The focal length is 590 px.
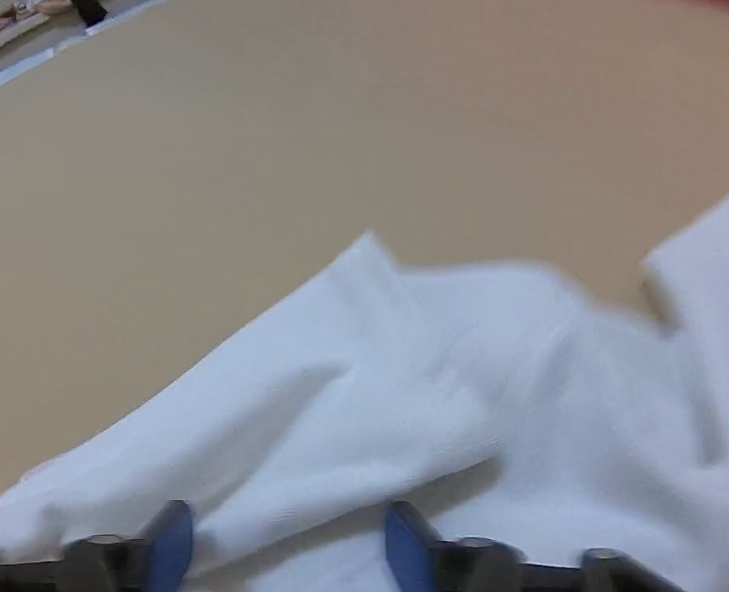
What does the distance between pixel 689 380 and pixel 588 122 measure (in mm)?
237

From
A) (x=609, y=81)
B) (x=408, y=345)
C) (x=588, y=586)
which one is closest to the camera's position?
(x=588, y=586)

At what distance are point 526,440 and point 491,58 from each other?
38.6 centimetres

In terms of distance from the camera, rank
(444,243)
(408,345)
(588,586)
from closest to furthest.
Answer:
(588,586) → (408,345) → (444,243)

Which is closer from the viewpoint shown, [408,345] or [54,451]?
[408,345]

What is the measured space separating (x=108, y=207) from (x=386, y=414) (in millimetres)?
308

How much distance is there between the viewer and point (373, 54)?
511mm

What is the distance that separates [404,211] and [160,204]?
0.172 m

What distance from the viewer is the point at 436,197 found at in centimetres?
32.4

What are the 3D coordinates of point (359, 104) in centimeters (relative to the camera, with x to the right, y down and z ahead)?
(-0.1, -14.5, 43.2)

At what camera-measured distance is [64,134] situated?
0.553 m

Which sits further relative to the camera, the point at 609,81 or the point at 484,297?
the point at 609,81

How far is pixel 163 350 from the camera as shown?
0.276m

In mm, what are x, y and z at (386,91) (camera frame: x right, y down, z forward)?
(20, -158, 441)

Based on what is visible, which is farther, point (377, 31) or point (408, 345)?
point (377, 31)

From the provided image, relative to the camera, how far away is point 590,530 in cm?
14.6

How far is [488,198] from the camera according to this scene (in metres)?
0.315

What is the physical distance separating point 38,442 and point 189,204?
7.31 inches

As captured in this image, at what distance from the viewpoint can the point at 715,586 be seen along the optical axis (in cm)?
12.6

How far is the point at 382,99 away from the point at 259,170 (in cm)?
11.5

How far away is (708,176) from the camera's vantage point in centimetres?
30.2

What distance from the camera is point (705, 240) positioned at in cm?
23.5

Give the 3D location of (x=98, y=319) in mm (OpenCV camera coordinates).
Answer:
(-147, 10, 305)
